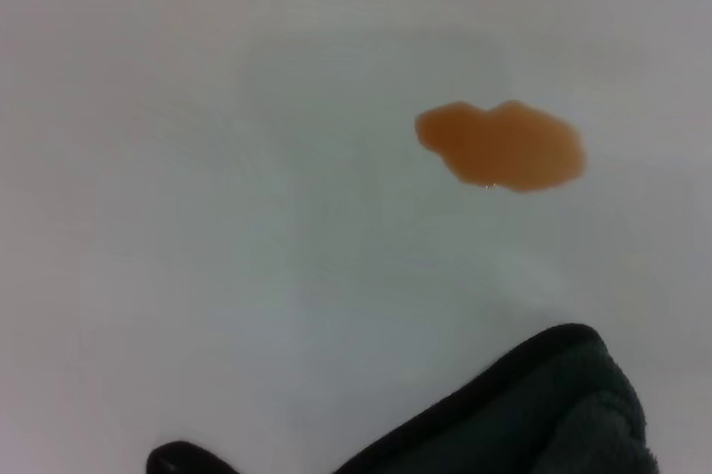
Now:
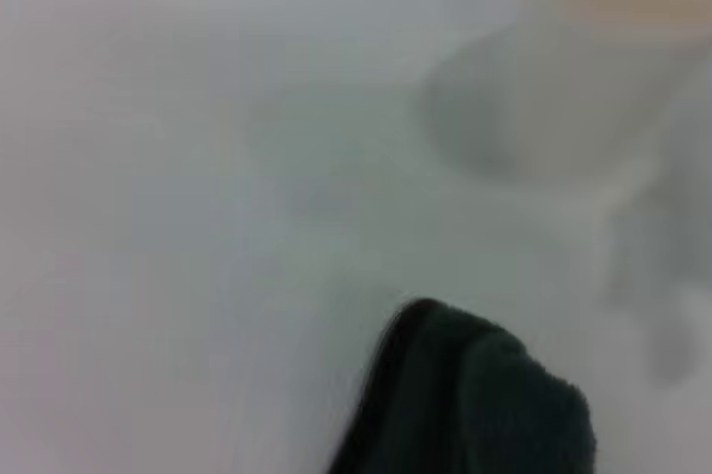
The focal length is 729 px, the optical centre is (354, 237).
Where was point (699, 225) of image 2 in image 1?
out of view
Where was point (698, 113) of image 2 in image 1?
out of view
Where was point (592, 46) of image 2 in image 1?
out of view
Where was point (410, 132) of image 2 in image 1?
out of view
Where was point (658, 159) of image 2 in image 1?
out of view
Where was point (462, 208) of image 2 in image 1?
out of view
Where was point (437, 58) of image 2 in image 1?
out of view
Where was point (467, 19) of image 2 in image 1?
out of view
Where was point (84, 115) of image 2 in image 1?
out of view
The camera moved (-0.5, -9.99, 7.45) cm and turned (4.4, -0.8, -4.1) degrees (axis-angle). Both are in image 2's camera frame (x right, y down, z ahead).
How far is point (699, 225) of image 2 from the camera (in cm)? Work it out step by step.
Match in image 1: out of view, so can't triangulate
Depth by eye ≈ 25.4 cm
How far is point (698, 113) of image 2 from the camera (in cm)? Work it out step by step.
Match in image 1: out of view, so can't triangulate
Depth by eye ≈ 27.8 cm
